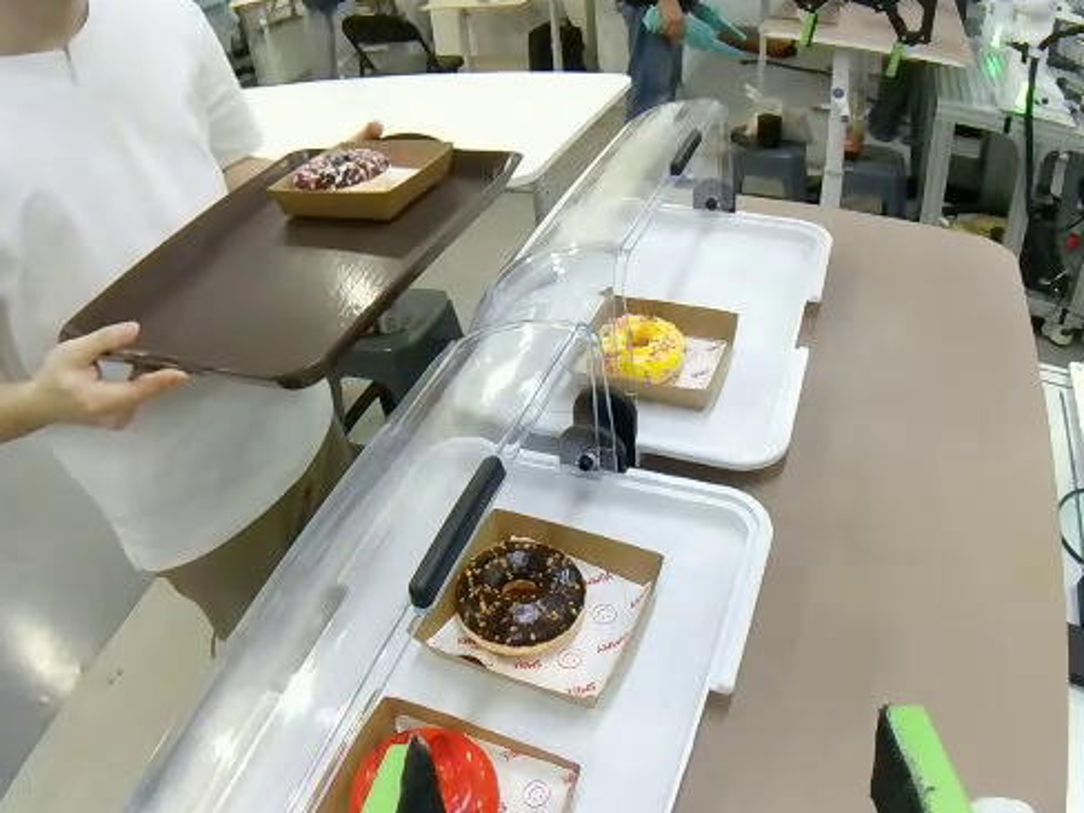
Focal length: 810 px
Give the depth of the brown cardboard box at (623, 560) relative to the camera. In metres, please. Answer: I'd estimate 0.593 m.
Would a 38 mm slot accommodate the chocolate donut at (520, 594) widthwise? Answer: No.
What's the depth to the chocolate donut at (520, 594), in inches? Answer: Roughly 22.1 in.
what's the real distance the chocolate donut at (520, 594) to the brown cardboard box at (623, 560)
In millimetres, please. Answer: Somewhere around 82 mm.
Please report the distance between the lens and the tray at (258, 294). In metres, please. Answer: I'd estimate 0.550 m.
